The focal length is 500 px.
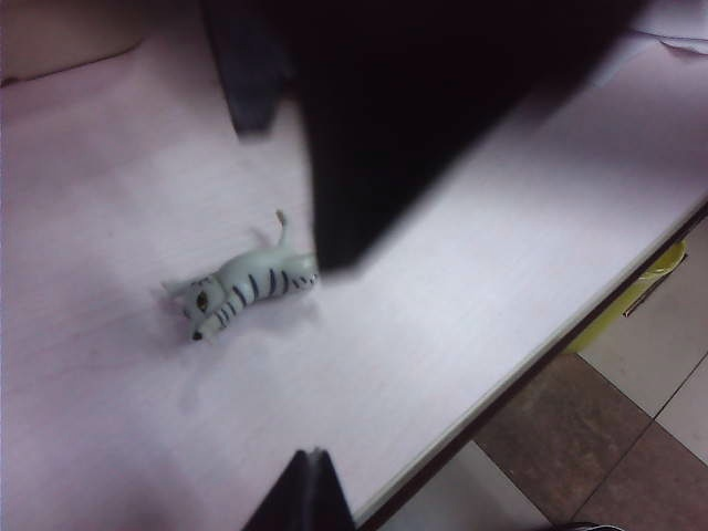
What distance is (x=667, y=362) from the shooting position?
38.98 inches

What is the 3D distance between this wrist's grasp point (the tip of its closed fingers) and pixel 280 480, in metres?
0.010

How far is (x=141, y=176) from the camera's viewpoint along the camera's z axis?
21.9cm

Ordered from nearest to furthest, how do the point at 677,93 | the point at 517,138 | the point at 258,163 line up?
the point at 258,163 < the point at 517,138 < the point at 677,93

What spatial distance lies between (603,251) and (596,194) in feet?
0.116

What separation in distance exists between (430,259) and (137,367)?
0.375 feet

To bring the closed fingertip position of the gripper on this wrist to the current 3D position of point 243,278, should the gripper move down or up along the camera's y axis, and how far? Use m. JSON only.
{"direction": "up", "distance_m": 0.034}

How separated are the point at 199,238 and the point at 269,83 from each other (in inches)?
3.19

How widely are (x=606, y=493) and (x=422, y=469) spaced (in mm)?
837

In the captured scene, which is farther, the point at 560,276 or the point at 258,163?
the point at 258,163

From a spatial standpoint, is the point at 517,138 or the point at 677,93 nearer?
the point at 517,138

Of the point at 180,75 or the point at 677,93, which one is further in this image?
the point at 677,93

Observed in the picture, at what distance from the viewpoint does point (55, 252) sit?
0.192 meters

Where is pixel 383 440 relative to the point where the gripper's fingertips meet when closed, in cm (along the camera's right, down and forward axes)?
(1.6, 1.7, 6.3)

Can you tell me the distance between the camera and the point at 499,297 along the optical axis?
195 millimetres

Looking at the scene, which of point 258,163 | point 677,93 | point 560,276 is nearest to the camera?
point 560,276

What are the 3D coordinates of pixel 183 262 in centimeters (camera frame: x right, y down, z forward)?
(-6.9, -0.2, 19.4)

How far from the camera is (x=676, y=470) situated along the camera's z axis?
0.862m

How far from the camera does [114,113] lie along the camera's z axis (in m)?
0.243

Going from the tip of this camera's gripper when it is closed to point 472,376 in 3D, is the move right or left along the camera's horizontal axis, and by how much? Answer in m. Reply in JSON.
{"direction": "right", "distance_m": 0.047}

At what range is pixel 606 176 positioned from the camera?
0.794 ft

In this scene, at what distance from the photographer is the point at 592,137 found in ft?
0.850

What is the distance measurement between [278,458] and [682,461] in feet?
3.165

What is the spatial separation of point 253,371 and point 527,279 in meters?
0.111

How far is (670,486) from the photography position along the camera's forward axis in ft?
2.774

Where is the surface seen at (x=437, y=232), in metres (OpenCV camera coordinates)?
(0.031, -0.014, 0.212)

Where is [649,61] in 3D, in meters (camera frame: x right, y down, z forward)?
(0.175, -0.126, 0.308)
